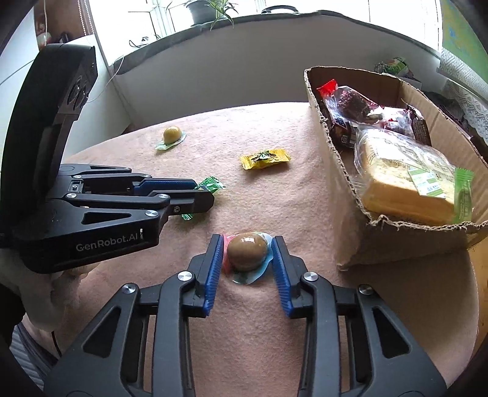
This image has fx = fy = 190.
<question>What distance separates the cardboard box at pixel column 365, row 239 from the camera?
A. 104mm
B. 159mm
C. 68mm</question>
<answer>C</answer>
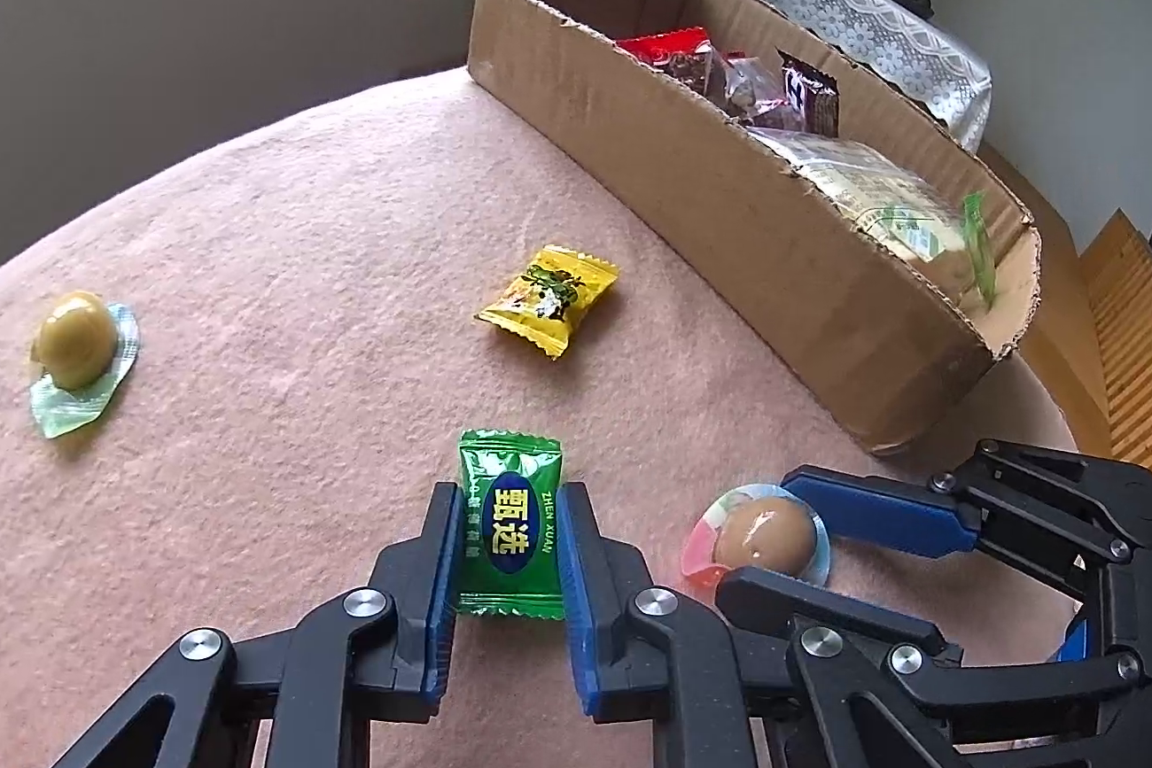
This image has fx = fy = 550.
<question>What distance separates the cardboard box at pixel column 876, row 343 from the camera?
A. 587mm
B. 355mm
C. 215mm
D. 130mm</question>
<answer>D</answer>
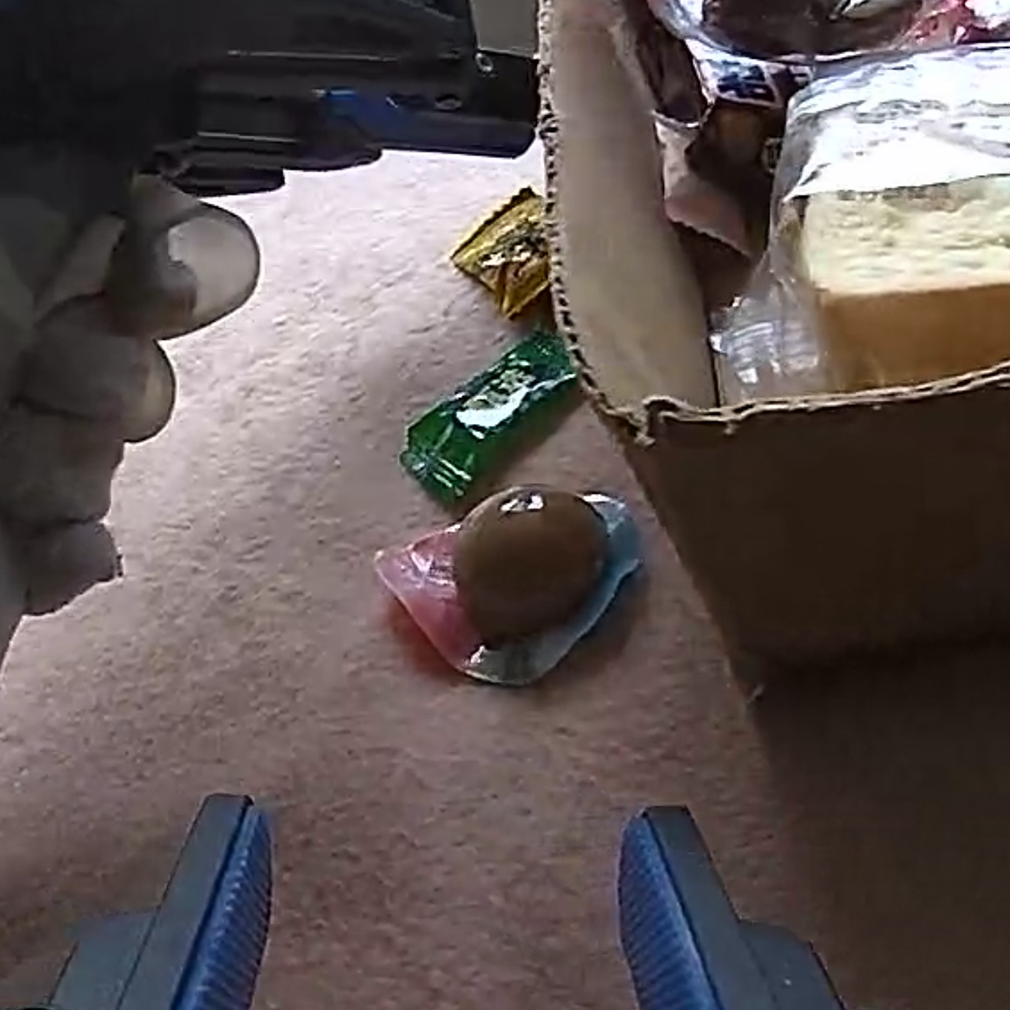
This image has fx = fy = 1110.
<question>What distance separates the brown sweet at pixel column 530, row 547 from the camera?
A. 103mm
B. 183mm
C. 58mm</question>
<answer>B</answer>
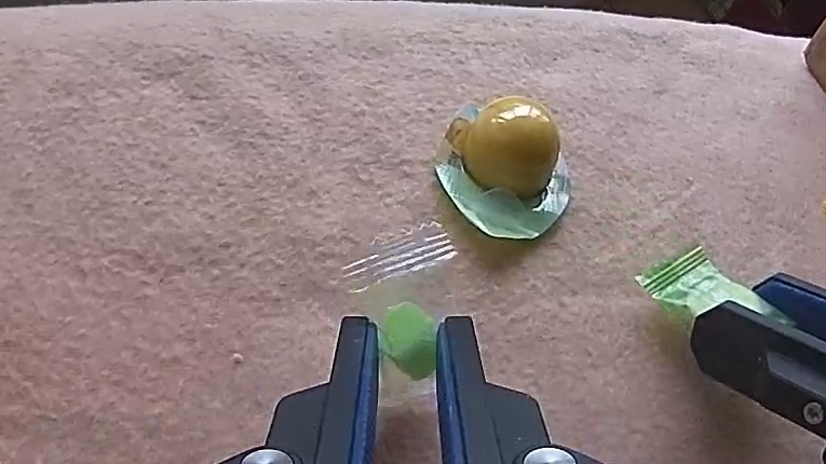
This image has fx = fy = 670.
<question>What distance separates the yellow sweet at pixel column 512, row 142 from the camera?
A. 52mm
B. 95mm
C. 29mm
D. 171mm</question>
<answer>D</answer>
